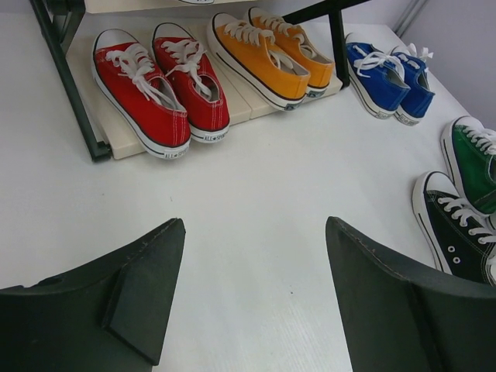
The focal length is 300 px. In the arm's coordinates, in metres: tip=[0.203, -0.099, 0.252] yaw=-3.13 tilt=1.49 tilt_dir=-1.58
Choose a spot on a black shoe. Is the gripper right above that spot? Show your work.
Black shoe: at (462, 243)
Where the gripper would land: (202, 322)
Offset right in the picture ≈ 0.358 m
Offset up in the picture ≈ 0.114 m
Picture right, in the arm's axes = (cos(yaw), sin(yaw)) = (cos(-3.13), sin(-3.13)) = (-1.000, -0.012)
Picture up, in the arm's axes = (-sin(yaw), cos(yaw)) = (0.012, -1.000)
Move = offset right · picture right + offset up · picture up = 0.358 · (-1.000, -0.012) + 0.114 · (0.012, -1.000) = (-0.357, -0.118) m
Goal = tip + move = (0.203, -0.099) + (-0.357, -0.118) = (-0.154, -0.217) m
Length of the move = √((-0.357)² + (-0.118)²) = 0.376 m
Lined up (within 0.02 m)? 0.376 ≥ 0.02, so no
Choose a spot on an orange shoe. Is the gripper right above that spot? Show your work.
Orange shoe: at (246, 48)
Where the gripper would land: (202, 322)
Offset right in the picture ≈ 0.024 m
Offset up in the picture ≈ 0.420 m
Picture right, in the arm's axes = (cos(yaw), sin(yaw)) = (cos(-3.13), sin(-3.13)) = (-1.000, -0.012)
Picture up, in the arm's axes = (-sin(yaw), cos(yaw)) = (0.012, -1.000)
Move = offset right · picture right + offset up · picture up = 0.024 · (-1.000, -0.012) + 0.420 · (0.012, -1.000) = (-0.019, -0.420) m
Goal = tip + move = (0.203, -0.099) + (-0.019, -0.420) = (0.184, -0.519) m
Length of the move = √((-0.019)² + (-0.420)²) = 0.420 m
Lined up (within 0.02 m)? 0.420 ≥ 0.02, so no
